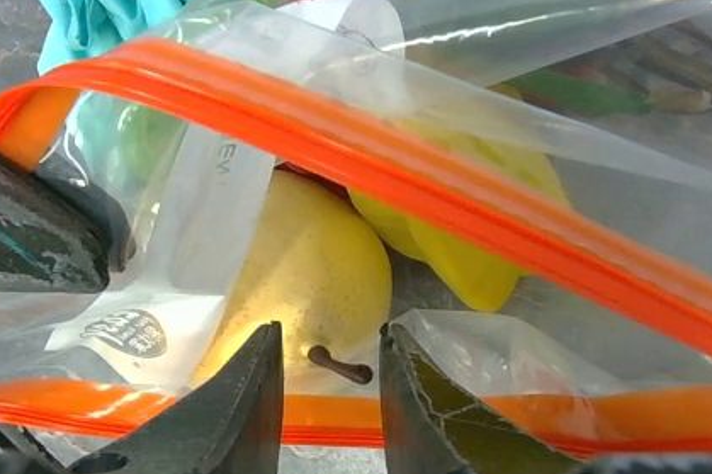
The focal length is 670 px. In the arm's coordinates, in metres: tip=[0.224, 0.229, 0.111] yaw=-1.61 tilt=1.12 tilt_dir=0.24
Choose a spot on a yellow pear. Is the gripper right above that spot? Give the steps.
Yellow pear: pixel (316, 267)
Going straight down, the gripper lands at: (466, 341)
Gap right in the picture ~ -0.019 m
Gap up in the picture ~ 0.018 m
Picture right, in the arm's axes = (cos(yaw), sin(yaw)) = (cos(-1.61), sin(-1.61)) = (-0.039, -0.999)
Picture up, in the arm's axes = (-sin(yaw), cos(yaw)) = (0.999, -0.039)
Move = gap right * picture right + gap up * picture up = -0.019 * (-0.039, -0.999) + 0.018 * (0.999, -0.039) = (0.019, 0.018) m
Target = tip + move = (0.224, 0.229) + (0.019, 0.018) = (0.243, 0.247) m
Distance to move = sqrt(0.019**2 + 0.018**2) = 0.026 m
Lined up (within 0.02 m)? 0.026 >= 0.02, so no
